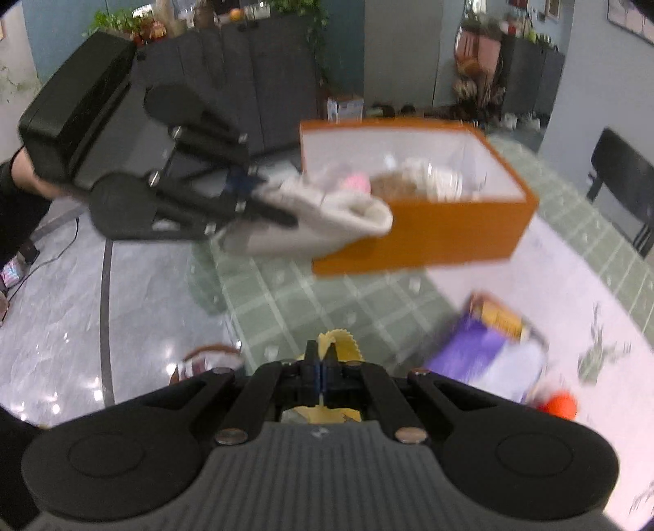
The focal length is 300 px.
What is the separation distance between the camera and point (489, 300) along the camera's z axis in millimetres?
337

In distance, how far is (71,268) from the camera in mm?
1448

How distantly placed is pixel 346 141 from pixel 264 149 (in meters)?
1.544

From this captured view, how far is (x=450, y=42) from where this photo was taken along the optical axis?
75.65 inches

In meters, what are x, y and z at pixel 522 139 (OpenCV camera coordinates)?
(1.868, -1.282, 2.221)

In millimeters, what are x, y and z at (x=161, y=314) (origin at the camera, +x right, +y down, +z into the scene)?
(-739, 175, 1239)

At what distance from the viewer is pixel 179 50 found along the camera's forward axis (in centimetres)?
110.7

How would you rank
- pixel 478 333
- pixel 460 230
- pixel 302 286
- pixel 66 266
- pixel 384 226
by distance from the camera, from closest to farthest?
1. pixel 384 226
2. pixel 478 333
3. pixel 460 230
4. pixel 302 286
5. pixel 66 266

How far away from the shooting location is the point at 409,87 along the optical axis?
215.2cm

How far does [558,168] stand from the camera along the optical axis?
1.521 m

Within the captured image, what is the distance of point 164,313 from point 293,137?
1328 millimetres

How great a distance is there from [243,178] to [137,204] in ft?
0.252

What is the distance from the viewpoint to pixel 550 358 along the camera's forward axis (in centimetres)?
30.7

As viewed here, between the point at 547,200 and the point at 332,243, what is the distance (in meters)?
0.544

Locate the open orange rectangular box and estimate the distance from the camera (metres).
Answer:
(430, 233), 0.342 metres

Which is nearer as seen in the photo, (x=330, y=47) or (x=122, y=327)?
(x=122, y=327)

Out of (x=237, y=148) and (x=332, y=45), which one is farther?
(x=332, y=45)

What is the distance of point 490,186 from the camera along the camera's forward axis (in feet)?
1.355
